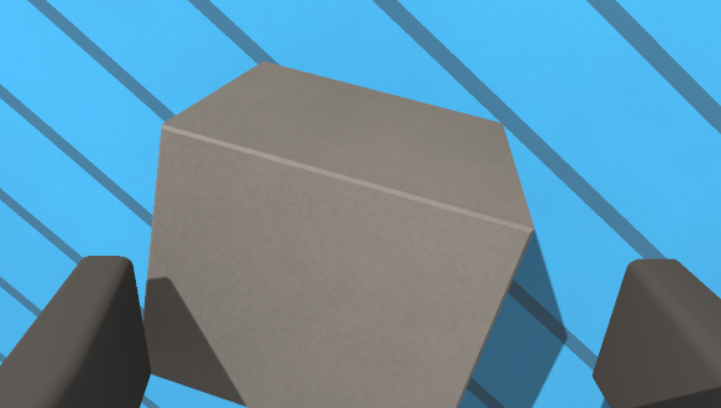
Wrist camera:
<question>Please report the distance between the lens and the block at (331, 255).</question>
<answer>3.1 inches.</answer>
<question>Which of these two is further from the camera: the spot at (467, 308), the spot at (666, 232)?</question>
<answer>The spot at (666, 232).</answer>
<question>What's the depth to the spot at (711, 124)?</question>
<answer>4.5 inches.</answer>
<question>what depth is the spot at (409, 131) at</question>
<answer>3.9 inches.</answer>
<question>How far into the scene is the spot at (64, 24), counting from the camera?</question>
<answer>4.8 inches.</answer>
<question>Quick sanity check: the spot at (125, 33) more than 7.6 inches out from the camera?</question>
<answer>No.</answer>
